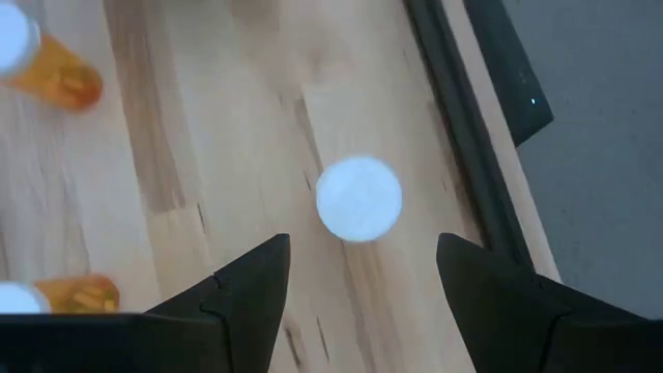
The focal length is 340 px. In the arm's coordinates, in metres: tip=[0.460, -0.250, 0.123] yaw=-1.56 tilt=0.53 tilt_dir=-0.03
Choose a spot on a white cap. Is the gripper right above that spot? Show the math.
White cap: pixel (357, 188)
Spot straight below the gripper: (351, 246)
Offset right in the picture ≈ 0.003 m
Offset up in the picture ≈ 0.030 m
Picture right, in the arm's axes = (cos(yaw), sin(yaw)) = (cos(-1.56), sin(-1.56)) = (0.011, -1.000)
Picture up, in the arm's axes = (-sin(yaw), cos(yaw)) = (1.000, 0.011)
Move = offset right × picture right + offset up × picture up = 0.003 × (0.011, -1.000) + 0.030 × (1.000, 0.011) = (0.030, -0.003) m
New position = tip + move = (0.460, -0.250) + (0.030, -0.003) = (0.490, -0.253) m
Distance to move = √(0.030² + (-0.003)²) = 0.030 m
Lined up (within 0.02 m)? 0.030 ≥ 0.02, so no
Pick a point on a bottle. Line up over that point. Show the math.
Bottle: pixel (42, 68)
Spot straight below the gripper: (351, 246)
Offset right in the picture ≈ -0.185 m
Offset up in the picture ≈ 0.105 m
Picture right, in the arm's axes = (cos(yaw), sin(yaw)) = (cos(-1.56), sin(-1.56)) = (0.011, -1.000)
Picture up, in the arm's axes = (-sin(yaw), cos(yaw)) = (1.000, 0.011)
Move = offset right × picture right + offset up × picture up = -0.185 × (0.011, -1.000) + 0.105 × (1.000, 0.011) = (0.103, 0.186) m
New position = tip + move = (0.460, -0.250) + (0.103, 0.186) = (0.563, -0.064) m
Distance to move = √(0.103² + 0.186²) = 0.213 m
Lined up to begin with (within 0.02 m)? 0.213 ≥ 0.02, so no
